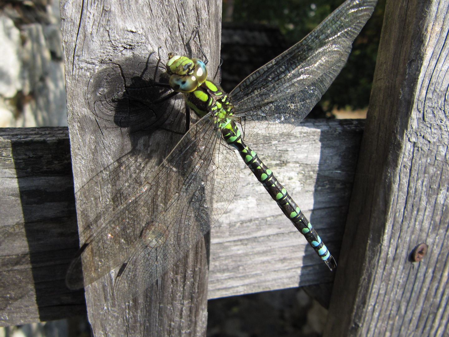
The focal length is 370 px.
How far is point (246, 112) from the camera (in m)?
0.113
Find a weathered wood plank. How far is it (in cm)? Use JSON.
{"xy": [265, 225], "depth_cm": 11.2}
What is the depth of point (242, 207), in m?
0.107
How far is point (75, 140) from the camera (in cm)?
8.1
